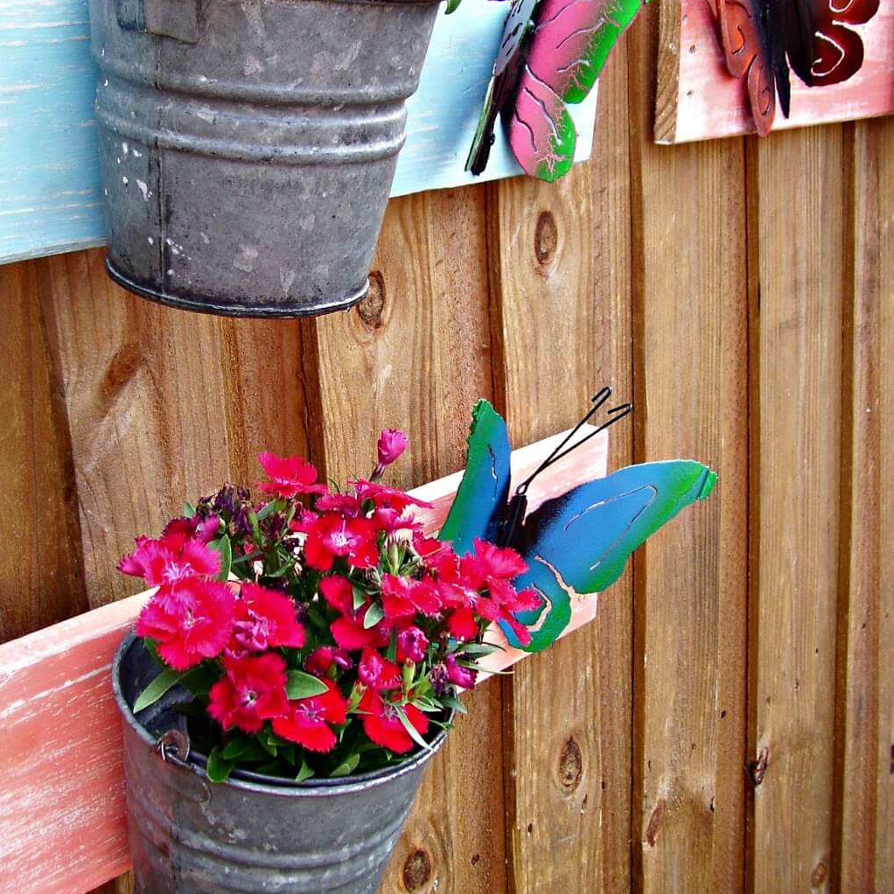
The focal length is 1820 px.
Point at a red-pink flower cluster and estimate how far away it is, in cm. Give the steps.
Position in the image: (324, 610)
Edge pixels: (123, 568), (526, 635)
Apparent size = sqrt((526 - 123)^2 + (635 - 568)^2) = 409 px
Real size: about 15.8 cm
Depth = focal length * real size / apparent size = 1820 * 15.8 / 409 = 70.3 cm
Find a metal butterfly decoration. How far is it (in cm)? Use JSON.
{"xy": [558, 50], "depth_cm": 80.1}
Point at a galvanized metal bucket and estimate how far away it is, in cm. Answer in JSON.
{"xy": [249, 132], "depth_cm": 64.7}
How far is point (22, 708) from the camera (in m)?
0.745
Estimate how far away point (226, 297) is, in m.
0.671
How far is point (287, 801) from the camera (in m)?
0.687
